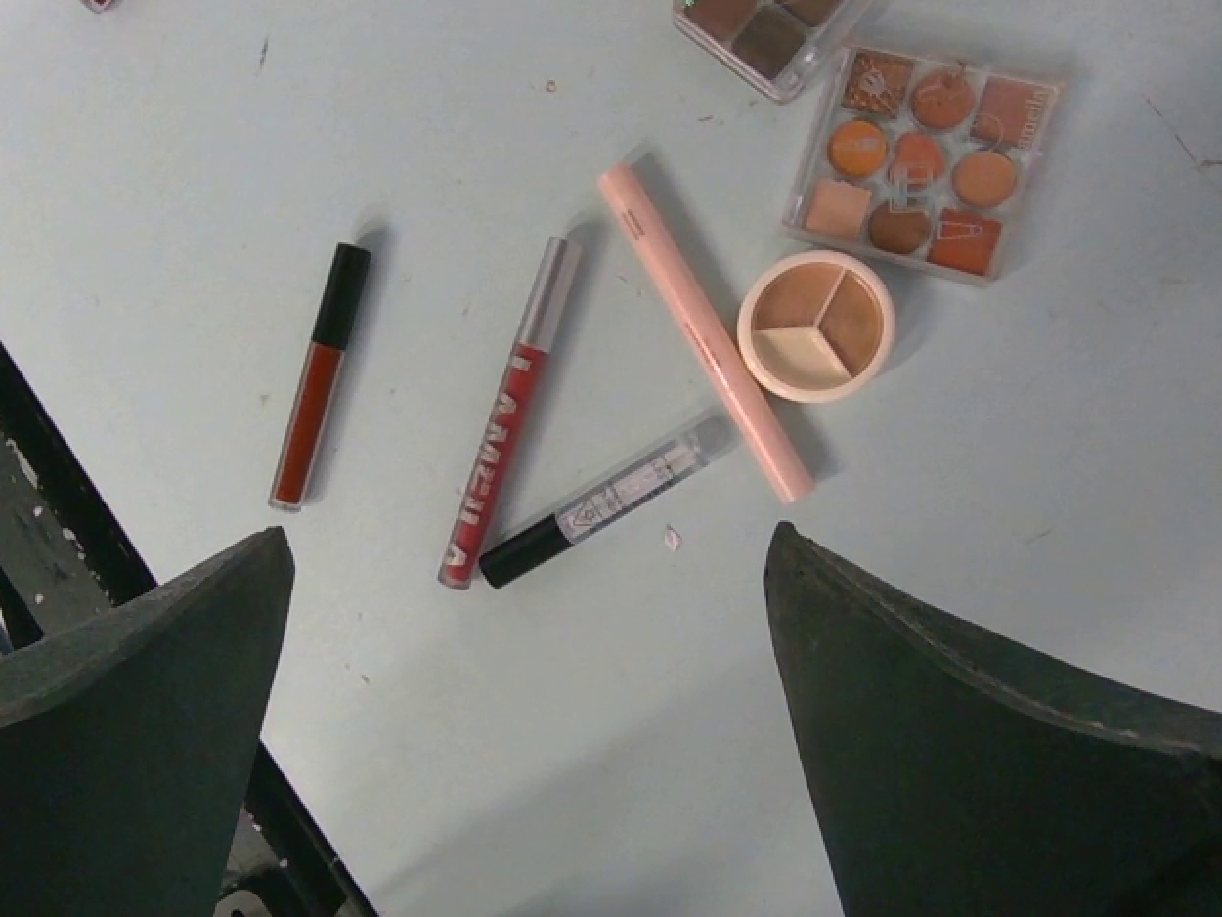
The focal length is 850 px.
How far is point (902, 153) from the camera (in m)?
0.27
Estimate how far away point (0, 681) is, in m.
0.08
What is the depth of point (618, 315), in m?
0.30
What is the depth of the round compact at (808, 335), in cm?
26.7
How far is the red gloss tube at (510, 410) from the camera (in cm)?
31.0
